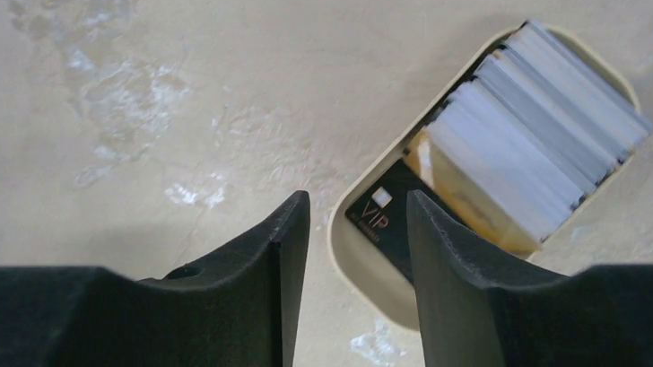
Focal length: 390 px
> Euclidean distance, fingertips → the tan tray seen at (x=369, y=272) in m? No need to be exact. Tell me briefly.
0.13 meters.
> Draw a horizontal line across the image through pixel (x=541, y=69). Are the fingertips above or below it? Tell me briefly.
The fingertips appear below pixel (x=541, y=69) in the image.
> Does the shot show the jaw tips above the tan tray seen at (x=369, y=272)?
Yes.
